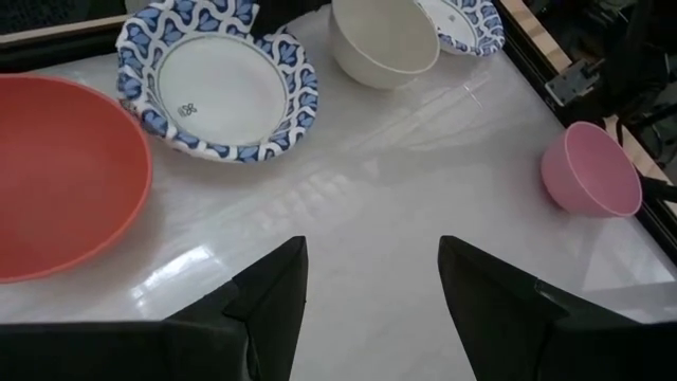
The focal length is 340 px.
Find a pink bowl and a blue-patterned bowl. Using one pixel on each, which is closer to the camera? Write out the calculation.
Pink bowl: pixel (590, 173), depth ≈ 55.1 cm
Blue-patterned bowl: pixel (194, 91), depth ≈ 34.8 cm
Comparison: 34.8 < 55.1
Closer to the camera: blue-patterned bowl
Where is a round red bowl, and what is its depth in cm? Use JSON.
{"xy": [76, 167], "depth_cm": 28.7}
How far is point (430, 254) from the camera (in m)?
0.404
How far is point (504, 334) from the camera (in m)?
0.070
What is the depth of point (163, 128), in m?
0.289
